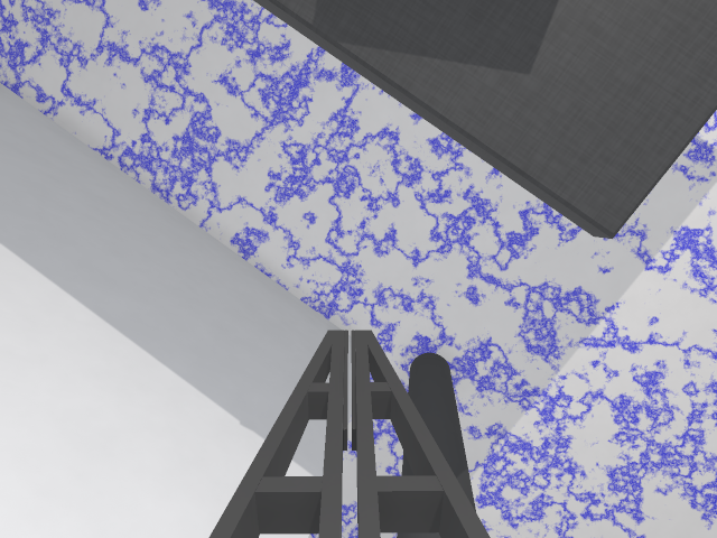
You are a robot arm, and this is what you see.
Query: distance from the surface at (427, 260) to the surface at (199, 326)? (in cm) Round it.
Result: 52 cm
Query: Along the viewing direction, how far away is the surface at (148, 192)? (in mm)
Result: 1083 mm
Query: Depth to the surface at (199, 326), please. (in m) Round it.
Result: 0.69 m
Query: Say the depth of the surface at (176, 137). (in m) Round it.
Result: 1.07 m
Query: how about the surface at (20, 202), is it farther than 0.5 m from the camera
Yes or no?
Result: Yes
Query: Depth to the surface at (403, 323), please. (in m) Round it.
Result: 1.05 m
